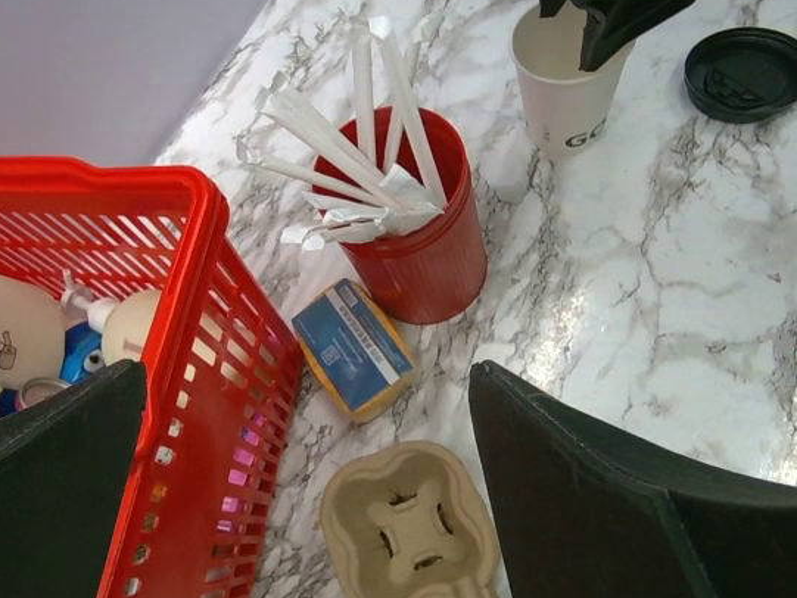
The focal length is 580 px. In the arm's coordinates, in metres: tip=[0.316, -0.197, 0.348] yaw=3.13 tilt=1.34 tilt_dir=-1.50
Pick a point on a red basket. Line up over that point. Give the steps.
Red basket: pixel (22, 218)
Spot straight below the gripper: (454, 497)
Error right in the image ≈ -0.259 m
Error up in the image ≈ 0.180 m
Image right, in the arm's axes = (cos(yaw), sin(yaw)) = (cos(3.13), sin(3.13)) = (-1.000, 0.012)
Image up, in the arm's axes = (-sin(yaw), cos(yaw)) = (-0.012, -1.000)
Move = error right · image right + error up · image up = -0.259 · (-1.000, 0.012) + 0.180 · (-0.012, -1.000) = (0.257, -0.183) m
Goal = tip + move = (0.316, -0.197) + (0.257, -0.183) = (0.573, -0.380) m
Length of the move = √(0.257² + (-0.183)²) = 0.315 m
Lined up already (within 0.02 m)? 0.315 ≥ 0.02, so no
